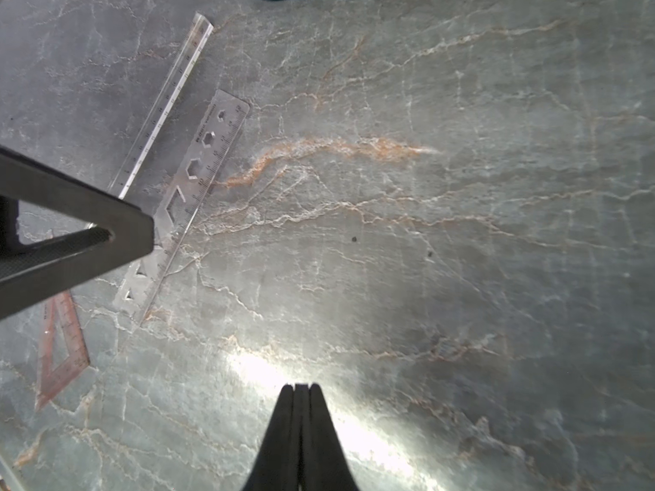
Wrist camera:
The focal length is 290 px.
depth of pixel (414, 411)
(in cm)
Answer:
about 13.6 cm
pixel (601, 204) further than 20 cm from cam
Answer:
no
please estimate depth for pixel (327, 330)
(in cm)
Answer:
about 15.0 cm
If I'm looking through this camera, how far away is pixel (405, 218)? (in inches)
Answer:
about 5.8 in
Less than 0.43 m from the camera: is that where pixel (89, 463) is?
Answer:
yes
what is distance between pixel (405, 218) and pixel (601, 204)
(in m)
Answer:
about 0.073 m
